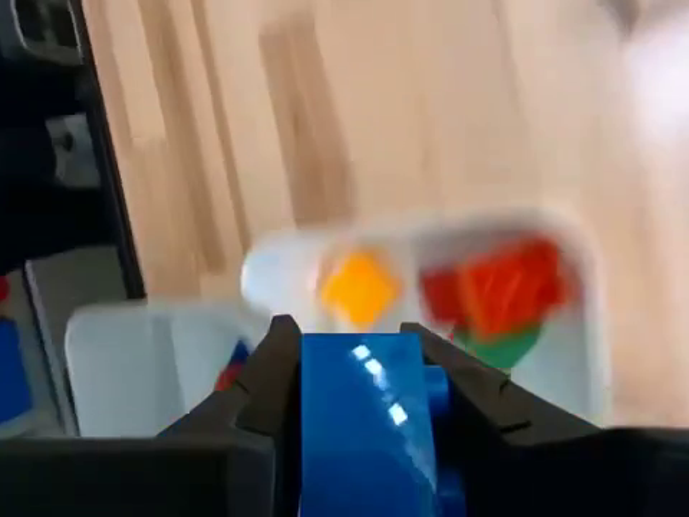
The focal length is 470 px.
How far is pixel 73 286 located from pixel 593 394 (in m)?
1.74

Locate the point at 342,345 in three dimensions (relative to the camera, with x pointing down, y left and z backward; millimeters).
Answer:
(14, 0, -78)

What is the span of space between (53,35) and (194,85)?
0.365 ft

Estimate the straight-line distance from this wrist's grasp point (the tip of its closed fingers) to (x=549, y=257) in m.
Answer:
0.13

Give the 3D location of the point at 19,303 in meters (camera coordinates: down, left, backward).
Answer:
(0.178, 1.282, -1.745)

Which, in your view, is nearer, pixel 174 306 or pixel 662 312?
pixel 662 312

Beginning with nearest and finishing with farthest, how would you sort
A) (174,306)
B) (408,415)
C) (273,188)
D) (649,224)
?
(408,415)
(649,224)
(273,188)
(174,306)

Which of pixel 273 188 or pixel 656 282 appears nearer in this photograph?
pixel 656 282

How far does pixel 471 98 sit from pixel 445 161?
0.03 metres

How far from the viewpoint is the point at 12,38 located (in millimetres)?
293

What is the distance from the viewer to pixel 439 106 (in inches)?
9.59

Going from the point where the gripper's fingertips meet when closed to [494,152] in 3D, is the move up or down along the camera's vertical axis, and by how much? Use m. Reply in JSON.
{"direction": "up", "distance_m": 0.071}

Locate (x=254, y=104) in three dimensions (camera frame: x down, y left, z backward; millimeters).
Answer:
(-96, 56, -288)

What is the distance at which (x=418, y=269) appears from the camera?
0.832ft

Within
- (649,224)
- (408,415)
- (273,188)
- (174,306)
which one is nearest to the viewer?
(408,415)

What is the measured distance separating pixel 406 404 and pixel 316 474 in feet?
0.06

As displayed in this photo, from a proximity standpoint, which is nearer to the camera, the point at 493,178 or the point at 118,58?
the point at 493,178

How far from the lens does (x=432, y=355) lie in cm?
8.9

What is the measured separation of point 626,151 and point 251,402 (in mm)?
212

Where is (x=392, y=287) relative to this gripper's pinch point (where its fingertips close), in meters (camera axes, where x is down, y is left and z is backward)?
(-0.004, -0.022, -0.145)

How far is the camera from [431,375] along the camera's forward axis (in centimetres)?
7.9

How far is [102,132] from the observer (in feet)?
1.13

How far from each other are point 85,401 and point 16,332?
188.9 cm

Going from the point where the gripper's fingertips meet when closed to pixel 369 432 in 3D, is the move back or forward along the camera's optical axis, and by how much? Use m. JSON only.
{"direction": "back", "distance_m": 0.039}

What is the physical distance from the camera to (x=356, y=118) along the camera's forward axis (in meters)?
0.26

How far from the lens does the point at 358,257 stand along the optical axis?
253mm

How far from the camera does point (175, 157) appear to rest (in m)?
0.32
